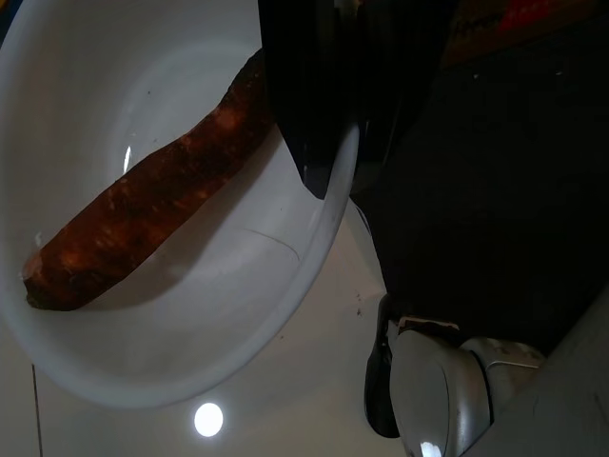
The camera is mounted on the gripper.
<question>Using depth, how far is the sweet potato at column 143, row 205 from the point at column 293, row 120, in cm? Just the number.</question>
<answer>8.2</answer>
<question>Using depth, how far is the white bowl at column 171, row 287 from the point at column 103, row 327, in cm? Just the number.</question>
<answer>2.6</answer>
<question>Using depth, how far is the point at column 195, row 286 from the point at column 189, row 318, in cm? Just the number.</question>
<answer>1.2</answer>
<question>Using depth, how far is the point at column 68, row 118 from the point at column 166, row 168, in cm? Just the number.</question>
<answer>5.6</answer>
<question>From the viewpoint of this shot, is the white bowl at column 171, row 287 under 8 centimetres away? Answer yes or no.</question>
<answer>no</answer>
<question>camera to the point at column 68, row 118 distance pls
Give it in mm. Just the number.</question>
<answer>152</answer>
